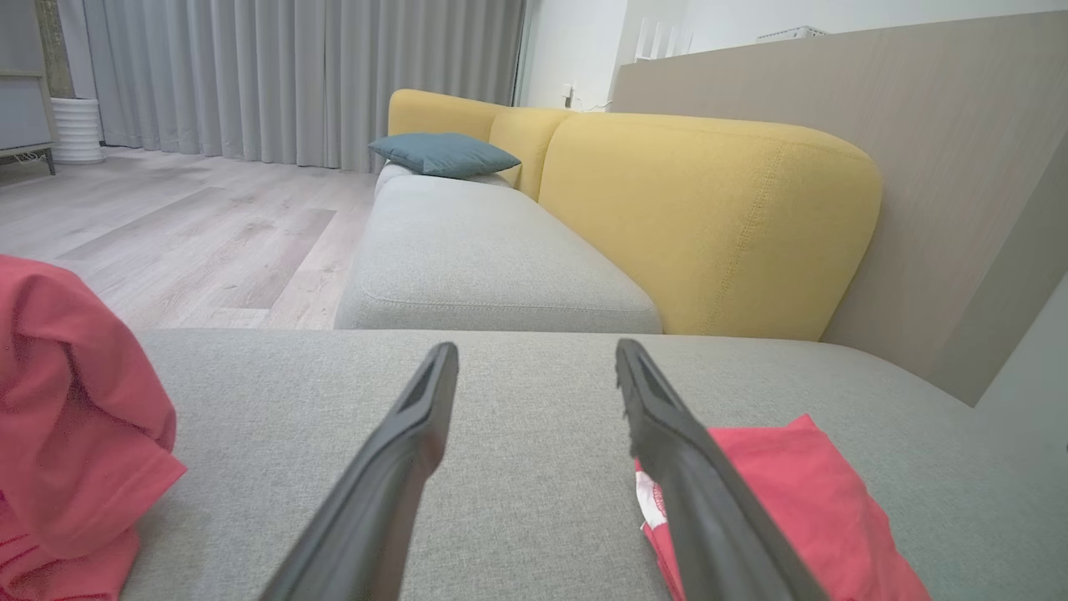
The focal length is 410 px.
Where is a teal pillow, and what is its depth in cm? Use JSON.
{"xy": [446, 155], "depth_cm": 160.0}
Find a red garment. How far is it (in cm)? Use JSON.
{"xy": [90, 468], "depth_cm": 17.5}
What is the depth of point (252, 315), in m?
1.108
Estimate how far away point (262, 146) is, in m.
3.098
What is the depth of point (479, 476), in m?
0.273
